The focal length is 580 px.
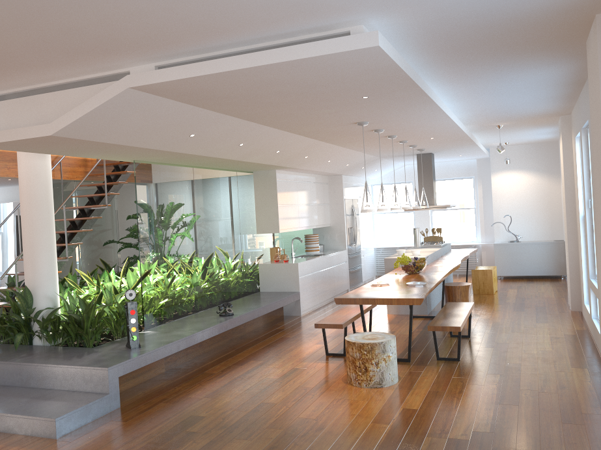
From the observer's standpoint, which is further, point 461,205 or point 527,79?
point 461,205

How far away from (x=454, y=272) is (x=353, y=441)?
31.3 ft

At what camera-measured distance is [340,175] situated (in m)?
11.1

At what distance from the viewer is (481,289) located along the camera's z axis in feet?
32.5

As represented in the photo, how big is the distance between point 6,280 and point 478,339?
8160 millimetres

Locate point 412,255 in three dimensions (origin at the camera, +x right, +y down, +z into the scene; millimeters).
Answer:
(1684, 465, 8718)

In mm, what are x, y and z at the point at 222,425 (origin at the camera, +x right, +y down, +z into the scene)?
(-592, 1519, 4383)

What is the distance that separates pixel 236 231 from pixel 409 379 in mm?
3964

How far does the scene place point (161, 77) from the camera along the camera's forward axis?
12.9 ft

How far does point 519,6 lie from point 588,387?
10.4ft

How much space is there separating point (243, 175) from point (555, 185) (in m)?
6.62

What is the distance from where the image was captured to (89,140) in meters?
4.71

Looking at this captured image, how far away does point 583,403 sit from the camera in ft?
14.6

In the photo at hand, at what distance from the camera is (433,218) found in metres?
13.2

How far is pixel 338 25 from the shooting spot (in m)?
3.52

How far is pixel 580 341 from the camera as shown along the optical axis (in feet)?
20.9

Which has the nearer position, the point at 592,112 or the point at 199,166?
the point at 592,112

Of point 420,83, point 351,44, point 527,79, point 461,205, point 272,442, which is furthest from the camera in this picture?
point 461,205

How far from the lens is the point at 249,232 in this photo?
8.89m

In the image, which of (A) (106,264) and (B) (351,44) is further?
(A) (106,264)

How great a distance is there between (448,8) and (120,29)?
1912mm

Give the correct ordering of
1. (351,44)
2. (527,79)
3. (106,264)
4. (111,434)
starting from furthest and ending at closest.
(106,264), (527,79), (111,434), (351,44)

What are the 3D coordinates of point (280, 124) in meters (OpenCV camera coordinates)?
(-0.21, -1.07, 6.11)
